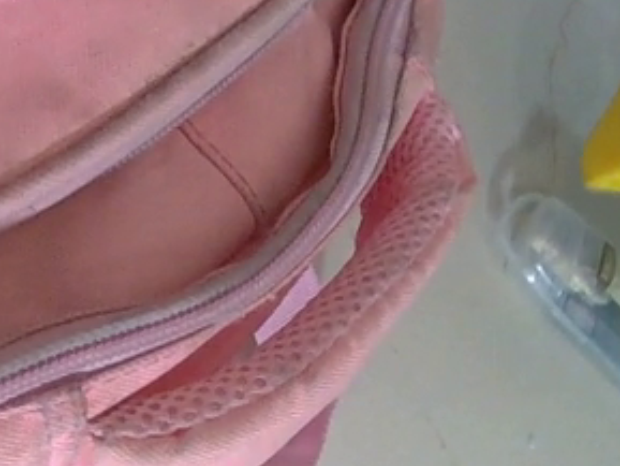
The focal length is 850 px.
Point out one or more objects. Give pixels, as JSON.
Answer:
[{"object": "clear case", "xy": [612, 318]}, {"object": "pink mesh handle", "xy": [344, 331]}]

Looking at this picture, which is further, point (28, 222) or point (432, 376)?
point (432, 376)

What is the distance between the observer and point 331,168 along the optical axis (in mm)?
186

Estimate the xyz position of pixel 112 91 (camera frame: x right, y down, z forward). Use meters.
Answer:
(-0.036, -0.026, 0.151)

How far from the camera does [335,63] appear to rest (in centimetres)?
20.8

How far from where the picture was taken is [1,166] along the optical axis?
13.9 cm

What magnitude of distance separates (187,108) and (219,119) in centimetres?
2.0

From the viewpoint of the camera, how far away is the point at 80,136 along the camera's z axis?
14.7 centimetres

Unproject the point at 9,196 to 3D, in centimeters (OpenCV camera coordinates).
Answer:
(-5.1, -0.6, 13.7)

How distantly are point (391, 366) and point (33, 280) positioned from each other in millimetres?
158

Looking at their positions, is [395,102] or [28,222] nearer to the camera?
[28,222]

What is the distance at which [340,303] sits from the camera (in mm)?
179

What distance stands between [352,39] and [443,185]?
4.1 cm

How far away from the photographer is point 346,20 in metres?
0.21

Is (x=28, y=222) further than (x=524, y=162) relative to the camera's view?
No

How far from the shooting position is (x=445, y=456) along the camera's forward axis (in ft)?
0.94

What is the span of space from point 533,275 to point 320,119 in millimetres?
172

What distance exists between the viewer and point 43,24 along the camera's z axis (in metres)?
0.15
